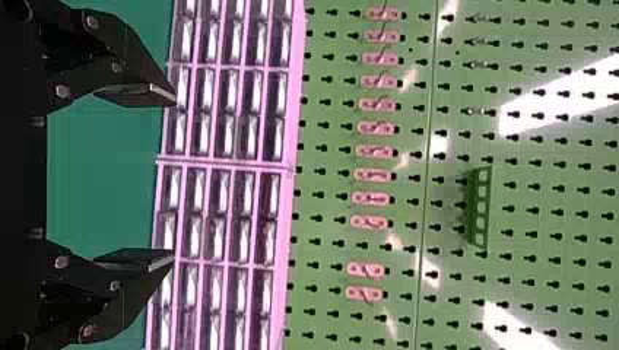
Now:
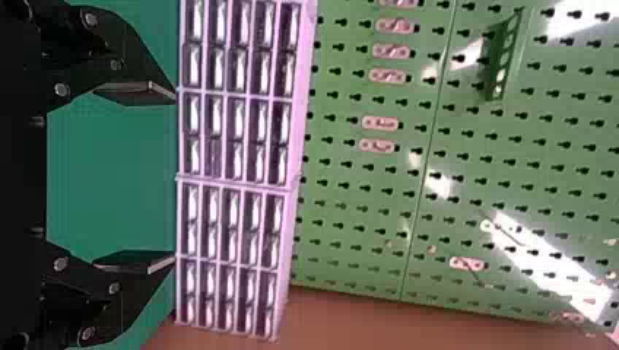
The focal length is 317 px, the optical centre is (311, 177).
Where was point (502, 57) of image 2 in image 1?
[479, 205]
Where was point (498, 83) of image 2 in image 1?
[479, 231]
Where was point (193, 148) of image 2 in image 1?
[163, 320]
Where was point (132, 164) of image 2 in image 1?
out of view
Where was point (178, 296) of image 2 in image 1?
out of view
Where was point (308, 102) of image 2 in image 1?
[290, 249]
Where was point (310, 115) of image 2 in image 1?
[292, 261]
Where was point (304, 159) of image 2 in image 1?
[287, 308]
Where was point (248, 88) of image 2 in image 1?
[227, 255]
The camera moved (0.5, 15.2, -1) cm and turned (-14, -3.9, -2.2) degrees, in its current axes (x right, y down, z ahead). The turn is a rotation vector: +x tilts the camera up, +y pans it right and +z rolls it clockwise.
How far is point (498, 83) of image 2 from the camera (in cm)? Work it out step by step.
In image 1: (479, 231)
Lens distortion: small
Corrected for the turn = (479, 231) rotated by (14, 3.9, 2.2) degrees = (504, 161)
Shift in y = 161 - 83 = 78 px
Pixels from centre = 161 - 177 = -16 px
Depth = (focal length * move down - pixels from centre * move ahead) / shift = (317 * 15.2 - (-16) * (-1)) / 78 = (4818.4 - 16) / 78 = 4802.4 / 78 = 61.6 cm
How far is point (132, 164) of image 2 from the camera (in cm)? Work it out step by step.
In image 1: out of view, so can't triangulate
Depth ≈ 48.3 cm
